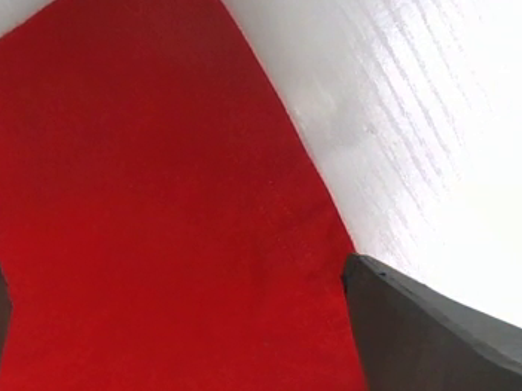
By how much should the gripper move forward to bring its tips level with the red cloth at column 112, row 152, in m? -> About 0.047 m along the axis.
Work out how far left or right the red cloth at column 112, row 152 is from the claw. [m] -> About 0.021 m left.
